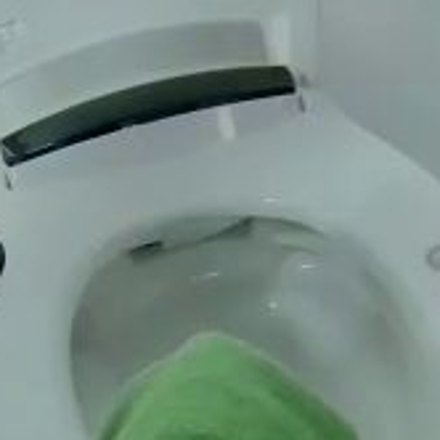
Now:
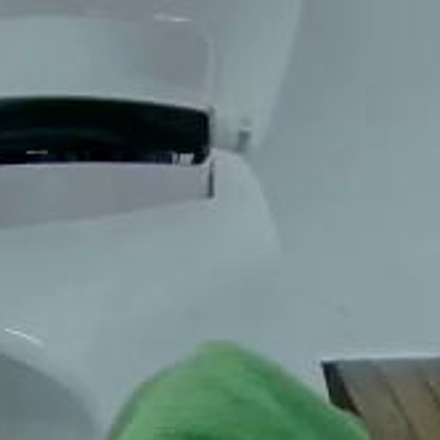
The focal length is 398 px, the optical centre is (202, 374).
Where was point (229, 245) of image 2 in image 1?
[325, 125]
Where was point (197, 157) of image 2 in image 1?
[287, 90]
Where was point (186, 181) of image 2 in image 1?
[285, 105]
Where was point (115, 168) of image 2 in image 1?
[245, 101]
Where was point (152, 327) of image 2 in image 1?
[310, 165]
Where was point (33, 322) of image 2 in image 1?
[237, 184]
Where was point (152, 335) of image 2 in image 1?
[312, 168]
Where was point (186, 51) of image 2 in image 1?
[245, 34]
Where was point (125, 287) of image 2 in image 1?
[283, 155]
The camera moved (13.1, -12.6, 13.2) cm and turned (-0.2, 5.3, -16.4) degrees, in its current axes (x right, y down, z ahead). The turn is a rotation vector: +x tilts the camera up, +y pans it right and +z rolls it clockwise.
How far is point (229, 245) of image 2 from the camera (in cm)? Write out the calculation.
Same point in image 1: (325, 125)
Lens distortion: too large to triangulate
Depth ≈ 20.7 cm
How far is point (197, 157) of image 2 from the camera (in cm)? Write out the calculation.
Same point in image 1: (287, 90)
Lens distortion: too large to triangulate
Depth ≈ 21.6 cm
